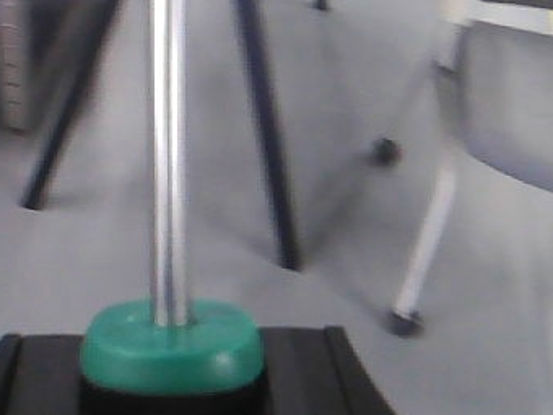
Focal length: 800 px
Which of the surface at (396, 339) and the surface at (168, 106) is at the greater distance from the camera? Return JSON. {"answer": "surface at (396, 339)"}
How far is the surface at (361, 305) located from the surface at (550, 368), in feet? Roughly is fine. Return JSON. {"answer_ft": 1}
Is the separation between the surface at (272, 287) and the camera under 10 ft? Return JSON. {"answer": true}
